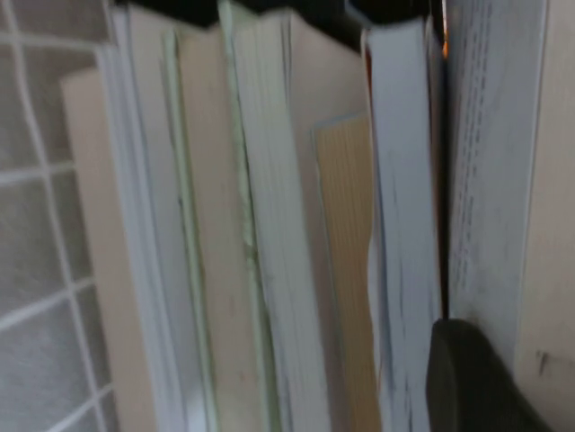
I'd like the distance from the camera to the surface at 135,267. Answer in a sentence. Looking through the camera, the surface at 135,267 is about 164 mm away.
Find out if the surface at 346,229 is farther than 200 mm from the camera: no
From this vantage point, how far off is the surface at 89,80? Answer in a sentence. The camera depth at the surface at 89,80 is 167 mm.
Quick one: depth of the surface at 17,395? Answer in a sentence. In camera coordinates, the surface at 17,395 has a depth of 164 mm.
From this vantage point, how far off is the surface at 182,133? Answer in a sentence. Measured from the camera, the surface at 182,133 is 161 mm away.
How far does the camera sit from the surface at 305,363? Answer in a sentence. Measured from the camera, the surface at 305,363 is 167 mm away.
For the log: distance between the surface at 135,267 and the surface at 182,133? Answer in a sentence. The real-world distance between the surface at 135,267 and the surface at 182,133 is approximately 43 mm.
